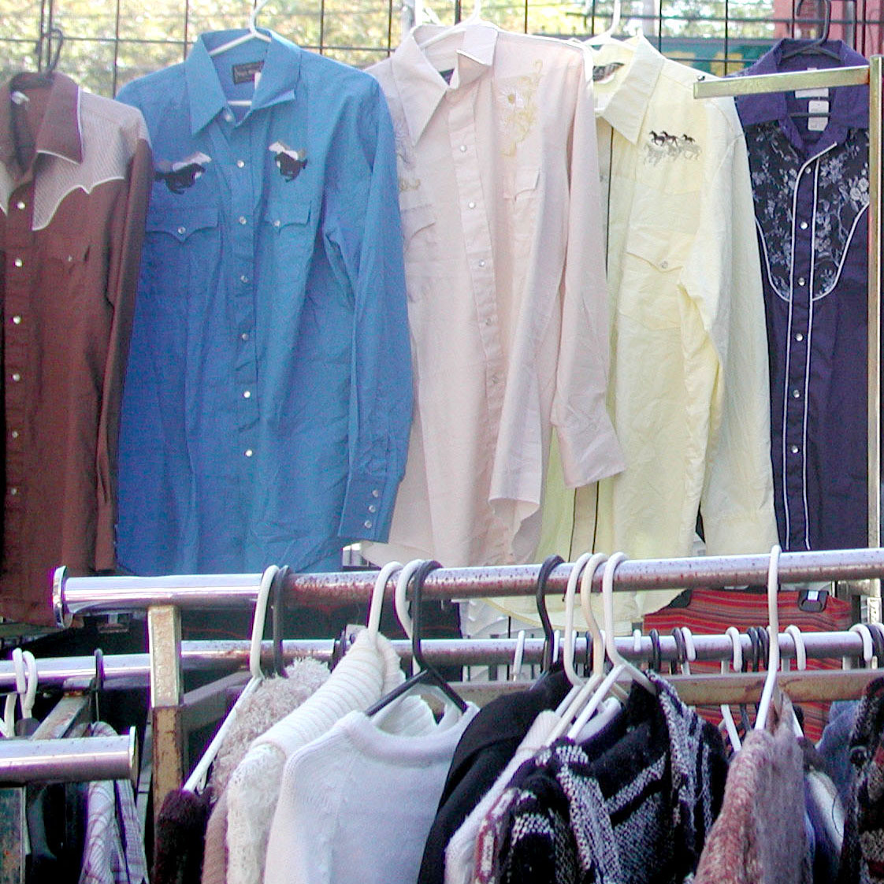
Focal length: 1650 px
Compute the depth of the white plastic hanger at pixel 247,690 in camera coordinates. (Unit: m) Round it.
Roughly 1.53 m.

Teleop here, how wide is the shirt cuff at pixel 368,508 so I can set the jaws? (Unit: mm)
Roughly 94 mm.

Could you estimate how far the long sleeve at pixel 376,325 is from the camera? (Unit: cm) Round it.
Roughly 232 cm.

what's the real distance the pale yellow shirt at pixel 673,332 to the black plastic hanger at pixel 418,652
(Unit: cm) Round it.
Roughly 110 cm.

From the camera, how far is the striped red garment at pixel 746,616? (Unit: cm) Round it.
Roughly 258 cm.

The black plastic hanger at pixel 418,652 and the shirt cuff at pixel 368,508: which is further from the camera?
The shirt cuff.

